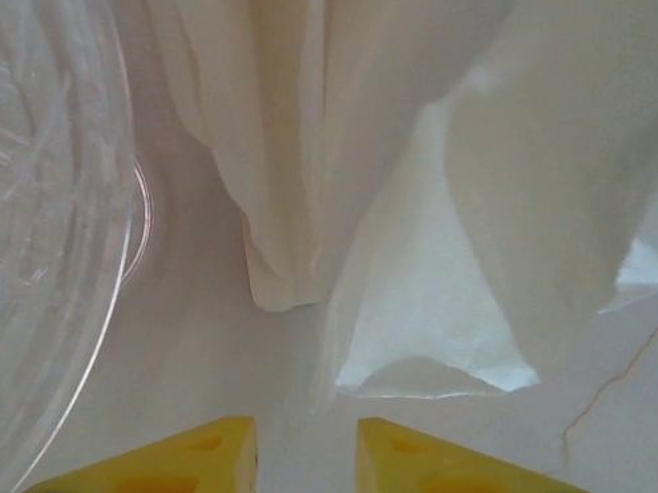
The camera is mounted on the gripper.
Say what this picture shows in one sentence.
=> It is a close-up from a yellow gripper of folded, off-white papery sheets next to a clear rounded object on a pale surface.
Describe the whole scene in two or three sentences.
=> Thin, off-white sheets that look like paper hang in folds over a pale surface, partly covering a flat beige object with rounded corners. A clear, scratched, rounded item sits on the left. Two yellow gripper fingers reach in from the bottom edge, and a thin brown line like a crack runs across the surface at the lower right.
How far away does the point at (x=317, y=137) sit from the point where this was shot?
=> 142 millimeters
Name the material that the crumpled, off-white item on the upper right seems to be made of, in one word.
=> Paper
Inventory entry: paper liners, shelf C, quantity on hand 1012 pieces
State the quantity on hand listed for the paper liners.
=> The quantity on hand is 1012 pieces.
